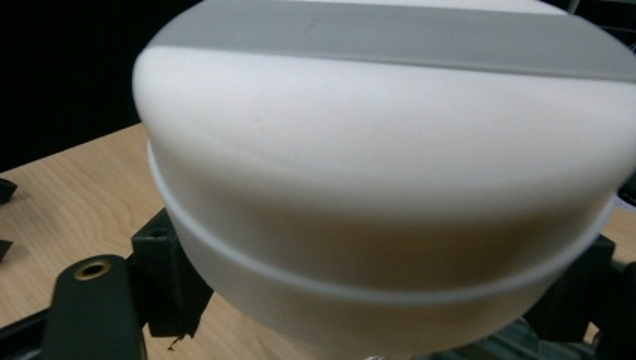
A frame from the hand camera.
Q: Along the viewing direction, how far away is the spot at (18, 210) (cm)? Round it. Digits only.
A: 33
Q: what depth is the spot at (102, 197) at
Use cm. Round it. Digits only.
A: 35
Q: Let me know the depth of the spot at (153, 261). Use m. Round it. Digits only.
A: 0.07
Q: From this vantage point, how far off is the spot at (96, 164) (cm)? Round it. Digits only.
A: 40
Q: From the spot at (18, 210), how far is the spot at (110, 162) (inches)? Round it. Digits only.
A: 4
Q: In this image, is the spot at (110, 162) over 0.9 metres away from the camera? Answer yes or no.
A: No
